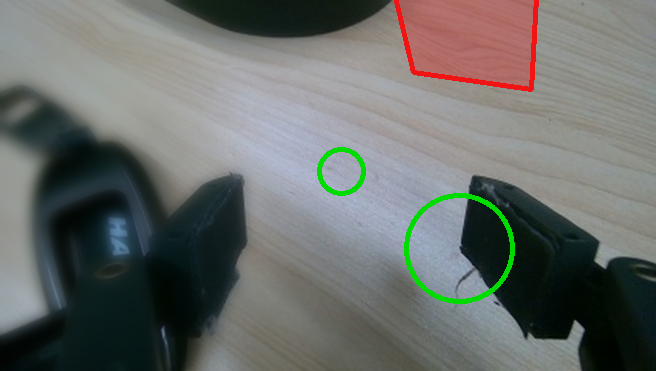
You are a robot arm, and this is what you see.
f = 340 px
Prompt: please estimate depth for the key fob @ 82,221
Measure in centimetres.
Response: 11.8 cm

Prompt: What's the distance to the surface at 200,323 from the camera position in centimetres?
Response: 6.7 cm

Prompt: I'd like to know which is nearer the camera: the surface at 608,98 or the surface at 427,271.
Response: The surface at 427,271

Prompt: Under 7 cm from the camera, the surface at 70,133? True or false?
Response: False

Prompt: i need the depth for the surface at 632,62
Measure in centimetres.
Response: 18.1 cm

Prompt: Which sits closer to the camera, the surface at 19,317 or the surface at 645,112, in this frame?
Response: The surface at 19,317

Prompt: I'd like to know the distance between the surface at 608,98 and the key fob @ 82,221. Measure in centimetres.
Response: 24.3 cm

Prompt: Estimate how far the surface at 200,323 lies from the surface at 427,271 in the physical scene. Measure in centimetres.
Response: 9.1 cm

